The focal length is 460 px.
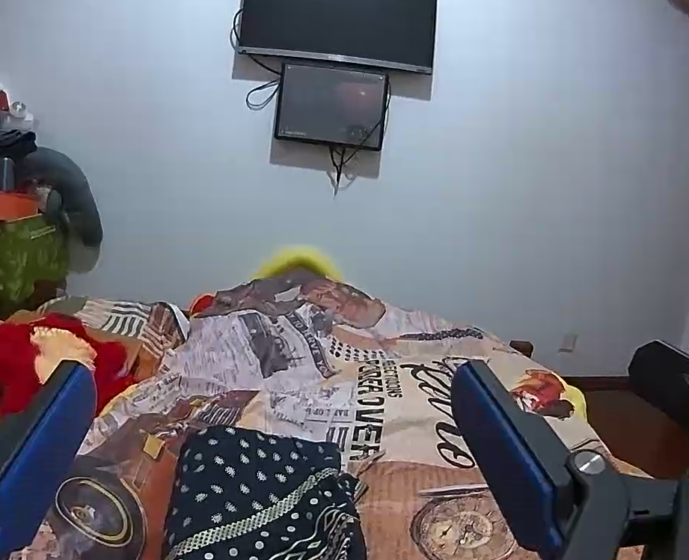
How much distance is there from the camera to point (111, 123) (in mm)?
1586

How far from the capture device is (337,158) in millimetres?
1692

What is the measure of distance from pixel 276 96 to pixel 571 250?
1401 mm

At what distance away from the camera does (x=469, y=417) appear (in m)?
0.140

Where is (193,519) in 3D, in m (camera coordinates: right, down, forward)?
(-0.131, 0.227, 0.370)

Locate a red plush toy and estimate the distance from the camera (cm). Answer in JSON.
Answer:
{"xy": [33, 363], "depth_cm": 59.1}

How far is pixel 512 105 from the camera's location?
1.670 meters

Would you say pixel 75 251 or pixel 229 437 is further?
pixel 75 251

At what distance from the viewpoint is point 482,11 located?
61.37 inches

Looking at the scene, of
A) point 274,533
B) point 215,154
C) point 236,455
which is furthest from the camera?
point 215,154

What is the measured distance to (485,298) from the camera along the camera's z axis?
74.23 inches

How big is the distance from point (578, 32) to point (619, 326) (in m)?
1.361

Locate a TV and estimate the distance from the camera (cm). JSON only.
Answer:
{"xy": [340, 7], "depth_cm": 146.7}

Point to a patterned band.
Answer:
(257,523)

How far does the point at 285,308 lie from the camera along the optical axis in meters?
0.980

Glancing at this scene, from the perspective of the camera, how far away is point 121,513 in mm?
392

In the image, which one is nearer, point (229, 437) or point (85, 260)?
point (229, 437)

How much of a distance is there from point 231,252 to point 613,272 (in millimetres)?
1719

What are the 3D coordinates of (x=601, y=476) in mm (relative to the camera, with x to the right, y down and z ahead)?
(63, 48, 91)

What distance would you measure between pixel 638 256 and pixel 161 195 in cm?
216.6
